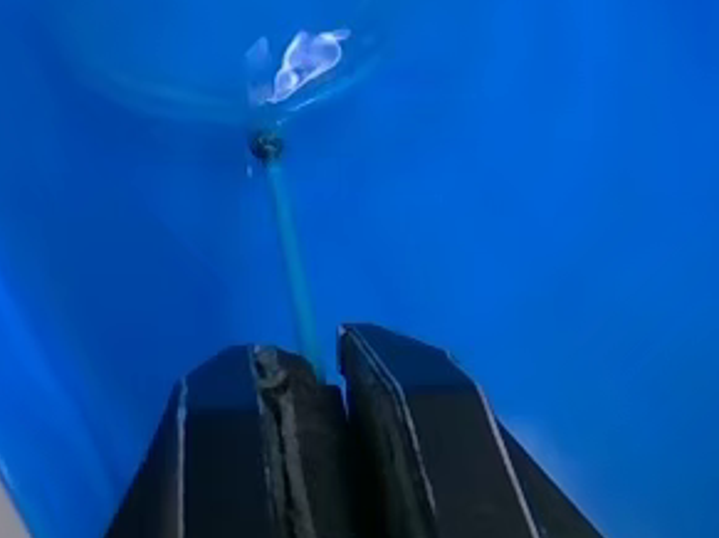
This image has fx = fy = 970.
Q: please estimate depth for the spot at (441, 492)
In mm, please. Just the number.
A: 64
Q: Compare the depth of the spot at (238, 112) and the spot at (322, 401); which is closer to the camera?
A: spot at (322, 401)
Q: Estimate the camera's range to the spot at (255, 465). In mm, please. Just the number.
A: 66
